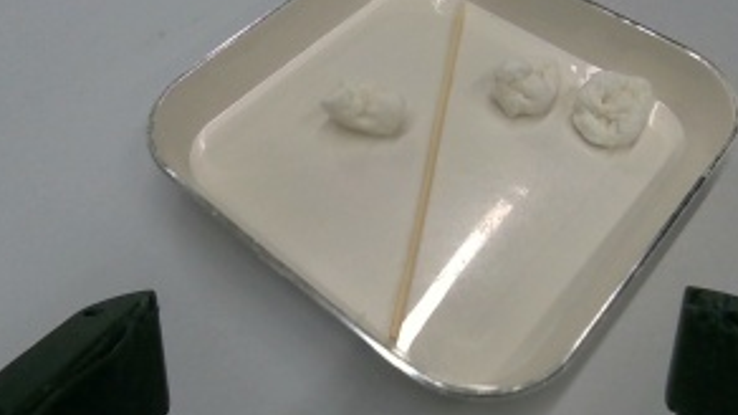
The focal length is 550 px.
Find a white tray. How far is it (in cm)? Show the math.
Position in the image: (554, 208)
Edge pixels: (284, 7), (630, 274)
Size in pixels = sqrt((630 - 284)^2 + (274 - 7)^2) = 437 px
Physical size: about 15.0 cm
Depth = focal length * physical size / size in pixels = 550 * 15.0 / 437 = 18.9 cm
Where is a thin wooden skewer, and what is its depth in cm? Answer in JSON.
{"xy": [461, 8], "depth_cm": 21.9}
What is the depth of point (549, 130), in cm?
18.9
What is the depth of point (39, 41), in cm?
21.9
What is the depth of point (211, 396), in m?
0.149
